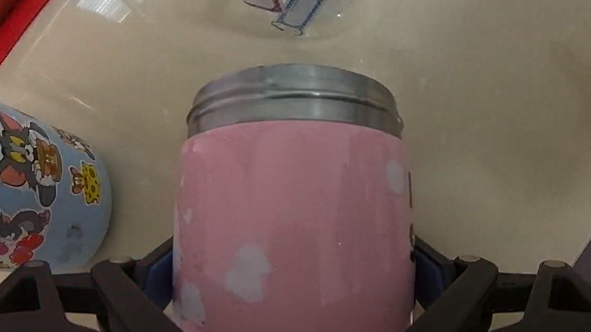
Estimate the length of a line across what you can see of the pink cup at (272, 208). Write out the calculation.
Real span ≈ 6.8 cm
Opposite edges: (177, 206), (412, 212)
Apparent span = √((412 − 177)² + (212 − 206)²) = 235 px
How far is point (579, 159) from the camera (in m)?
0.146
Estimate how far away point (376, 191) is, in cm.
10.0
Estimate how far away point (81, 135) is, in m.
0.214
